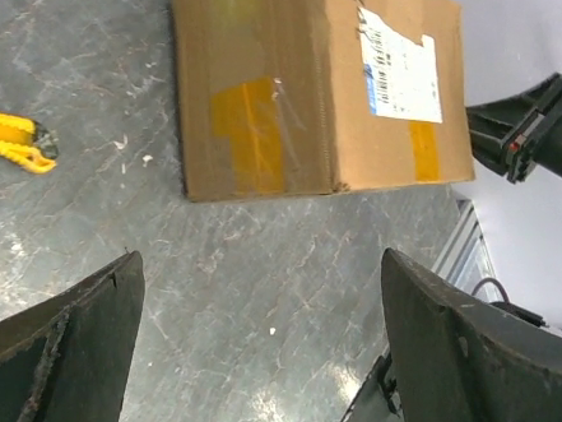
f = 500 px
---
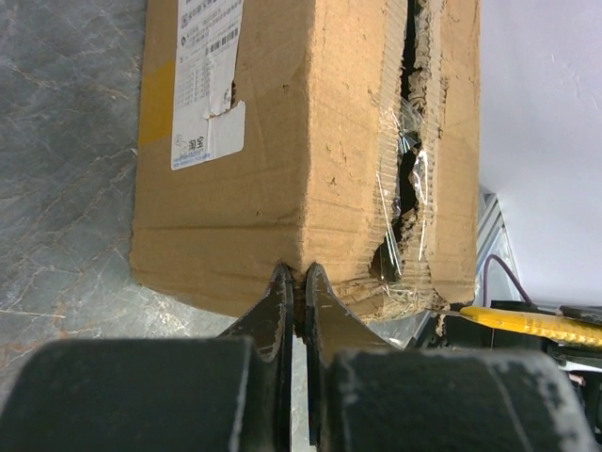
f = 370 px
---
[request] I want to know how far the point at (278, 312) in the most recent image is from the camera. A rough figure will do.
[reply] 96 mm
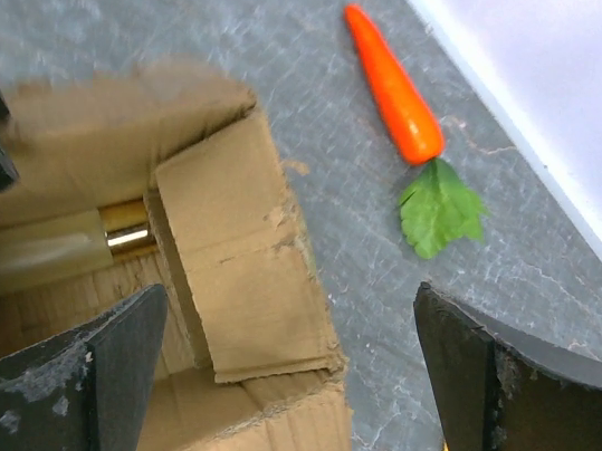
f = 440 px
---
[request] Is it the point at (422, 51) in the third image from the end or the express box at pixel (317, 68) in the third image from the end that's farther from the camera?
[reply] the point at (422, 51) in the third image from the end
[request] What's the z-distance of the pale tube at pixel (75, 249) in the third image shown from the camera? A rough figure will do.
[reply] 320 mm
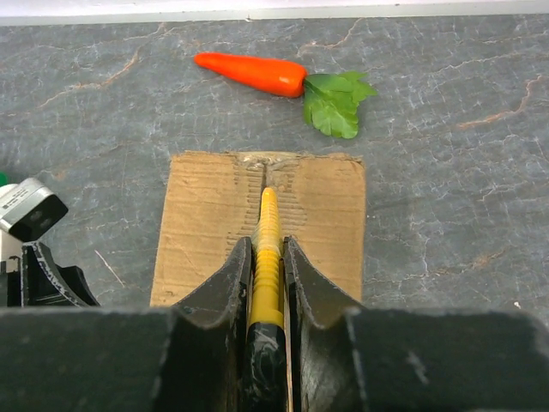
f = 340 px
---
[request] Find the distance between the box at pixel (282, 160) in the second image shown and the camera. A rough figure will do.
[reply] 139 mm
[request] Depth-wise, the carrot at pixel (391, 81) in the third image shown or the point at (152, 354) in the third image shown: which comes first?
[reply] the point at (152, 354) in the third image shown
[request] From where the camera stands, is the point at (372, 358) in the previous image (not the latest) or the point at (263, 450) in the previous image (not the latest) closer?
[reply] the point at (263, 450) in the previous image (not the latest)
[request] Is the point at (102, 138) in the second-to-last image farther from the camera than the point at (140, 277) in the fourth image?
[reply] no
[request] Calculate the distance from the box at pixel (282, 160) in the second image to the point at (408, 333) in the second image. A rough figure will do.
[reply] 422 mm
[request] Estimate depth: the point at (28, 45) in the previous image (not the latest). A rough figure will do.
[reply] 352 mm
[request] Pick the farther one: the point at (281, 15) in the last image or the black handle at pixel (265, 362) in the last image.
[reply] the point at (281, 15) in the last image
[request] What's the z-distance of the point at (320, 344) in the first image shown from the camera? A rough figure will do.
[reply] 532 mm
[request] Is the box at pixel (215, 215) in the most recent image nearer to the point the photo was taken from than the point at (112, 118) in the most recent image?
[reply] yes
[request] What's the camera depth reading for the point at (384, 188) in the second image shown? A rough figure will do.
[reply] 173 mm
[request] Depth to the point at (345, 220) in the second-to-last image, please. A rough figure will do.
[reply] 423 mm
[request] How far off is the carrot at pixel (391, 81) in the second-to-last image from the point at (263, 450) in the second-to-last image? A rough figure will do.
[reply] 349 mm
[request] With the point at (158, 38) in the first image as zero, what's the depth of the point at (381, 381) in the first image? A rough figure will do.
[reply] 206 mm
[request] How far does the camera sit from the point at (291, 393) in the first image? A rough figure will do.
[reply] 491 mm
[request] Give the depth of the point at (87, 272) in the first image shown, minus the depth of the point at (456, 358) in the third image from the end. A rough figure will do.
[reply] 309 mm
